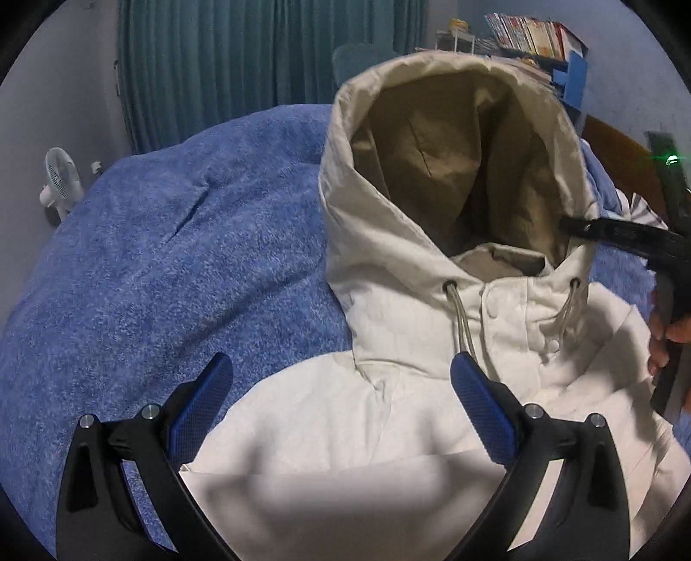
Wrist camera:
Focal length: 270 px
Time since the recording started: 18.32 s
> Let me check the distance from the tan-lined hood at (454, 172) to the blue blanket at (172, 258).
Roughly 30.9 cm in a straight line.
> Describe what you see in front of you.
A white hooded garment with drawstrings is spread over a blue fuzzy surface, with my gripper's jaws in front, a hand holding a black device on the right, and curtains and a shelf in the background.
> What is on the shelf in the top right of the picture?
It is a row of books.
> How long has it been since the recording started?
18.32 s
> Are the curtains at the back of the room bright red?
No, the curtains are a blue-green teal color.
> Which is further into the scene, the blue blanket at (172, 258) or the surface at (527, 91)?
The blue blanket at (172, 258), I'd say.
